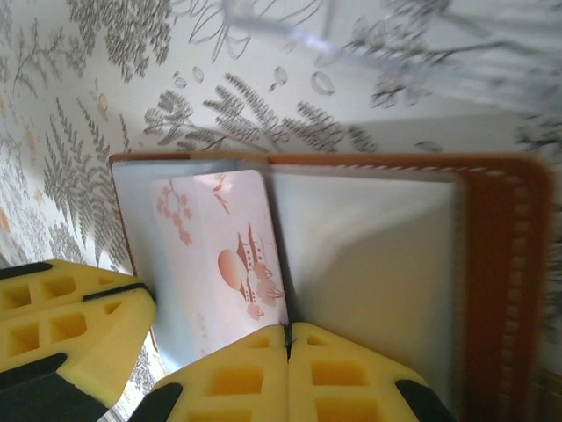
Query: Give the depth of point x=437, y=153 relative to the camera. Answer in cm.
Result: 6.9 cm.
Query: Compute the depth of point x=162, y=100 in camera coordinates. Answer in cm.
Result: 12.6 cm.
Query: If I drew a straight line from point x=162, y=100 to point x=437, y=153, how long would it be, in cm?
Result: 9.9 cm.
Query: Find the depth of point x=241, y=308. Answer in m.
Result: 0.100 m.
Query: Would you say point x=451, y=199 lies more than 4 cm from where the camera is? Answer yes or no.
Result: Yes.
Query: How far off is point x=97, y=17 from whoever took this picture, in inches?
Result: 5.5 in.
